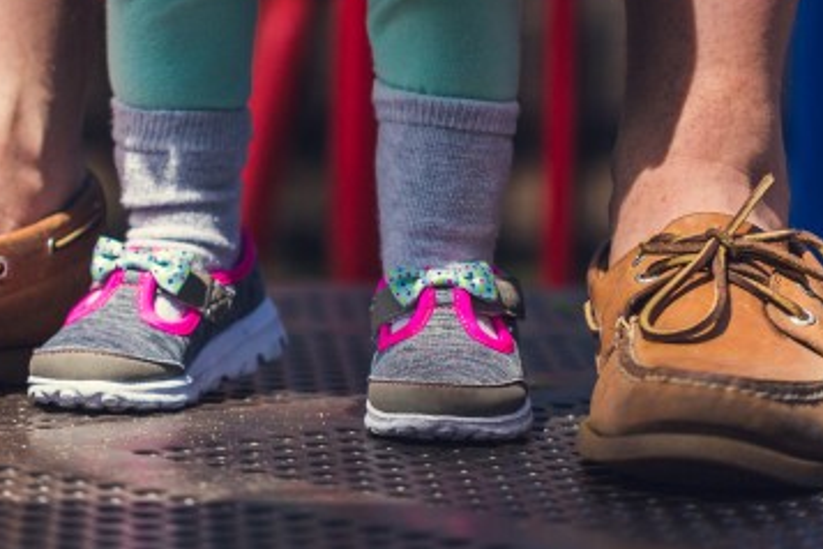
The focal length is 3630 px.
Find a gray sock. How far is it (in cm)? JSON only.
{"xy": [441, 176], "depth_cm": 166.7}
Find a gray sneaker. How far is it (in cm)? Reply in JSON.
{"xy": [157, 331], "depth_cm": 168.0}
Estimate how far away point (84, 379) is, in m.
1.662
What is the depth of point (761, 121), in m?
1.704
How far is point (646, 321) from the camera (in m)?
1.599
